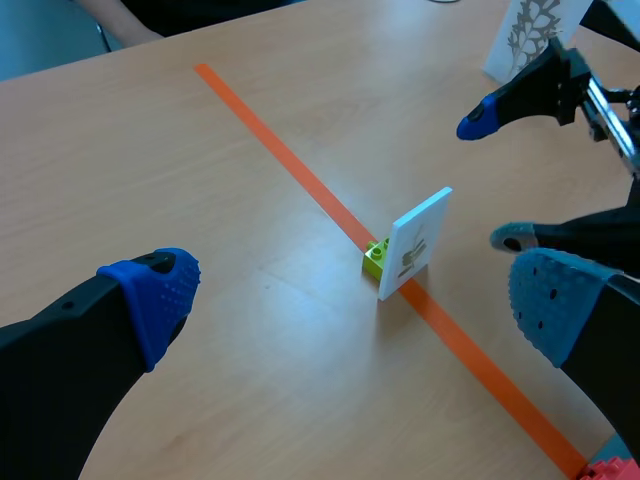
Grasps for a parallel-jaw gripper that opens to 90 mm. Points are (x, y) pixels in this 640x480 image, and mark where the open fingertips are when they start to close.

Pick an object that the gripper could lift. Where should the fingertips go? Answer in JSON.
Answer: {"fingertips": [[373, 259], [455, 212]]}

